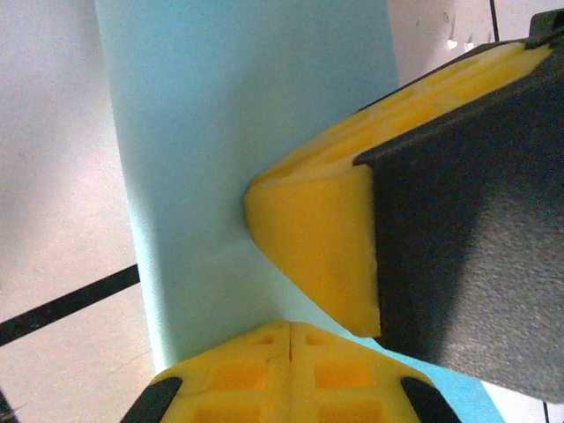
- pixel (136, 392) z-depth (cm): 7.4
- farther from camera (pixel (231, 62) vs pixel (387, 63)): pixel (387, 63)
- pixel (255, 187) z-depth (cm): 7.9
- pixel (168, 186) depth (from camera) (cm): 7.5
